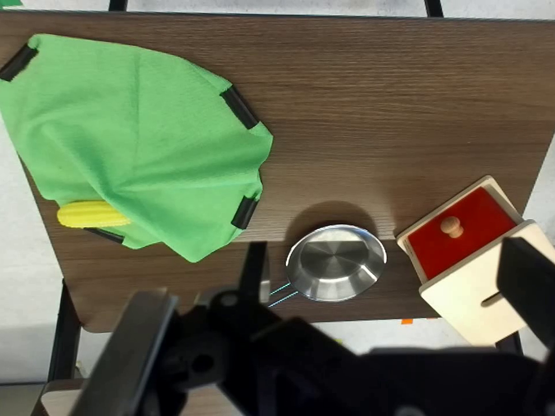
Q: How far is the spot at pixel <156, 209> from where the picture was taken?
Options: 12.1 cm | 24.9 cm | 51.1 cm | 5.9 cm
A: 51.1 cm
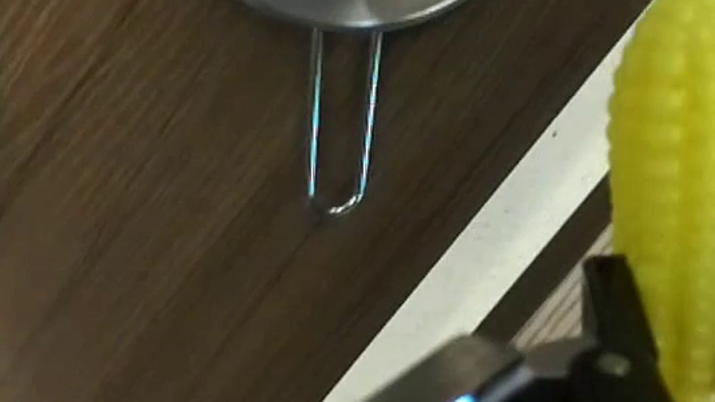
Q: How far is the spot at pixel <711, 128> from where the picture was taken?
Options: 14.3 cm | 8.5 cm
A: 14.3 cm
